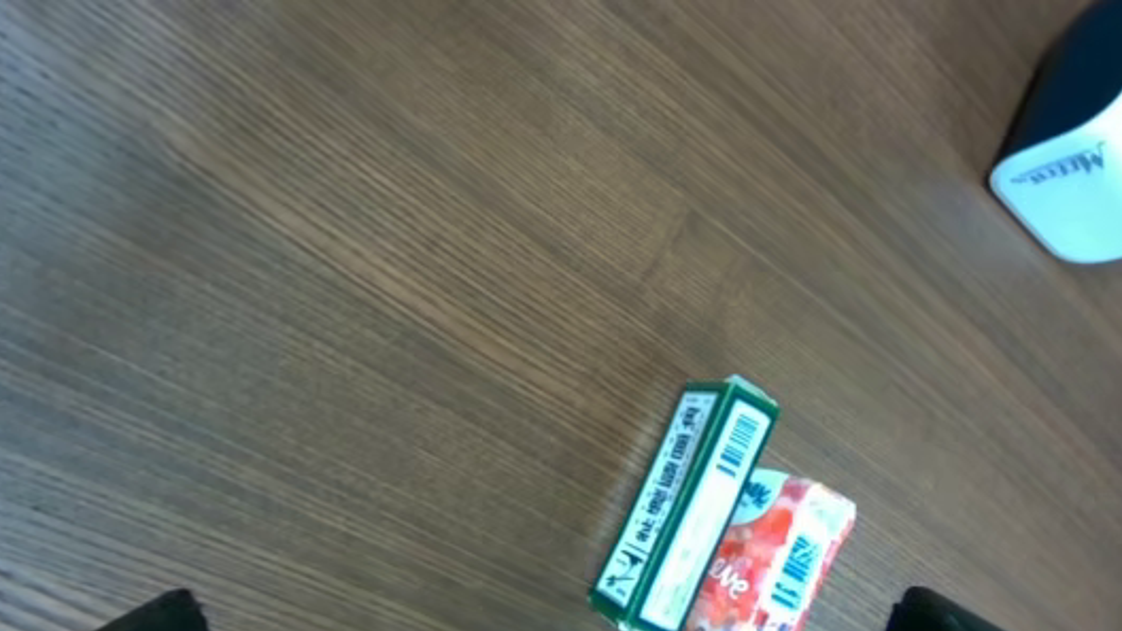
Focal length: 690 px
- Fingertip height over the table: 14.9 centimeters
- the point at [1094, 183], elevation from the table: 4.1 centimeters
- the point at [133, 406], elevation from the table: 0.0 centimeters
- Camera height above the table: 23.6 centimeters
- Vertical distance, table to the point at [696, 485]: 3.4 centimeters
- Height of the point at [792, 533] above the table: 5.2 centimeters
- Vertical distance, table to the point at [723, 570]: 3.7 centimeters
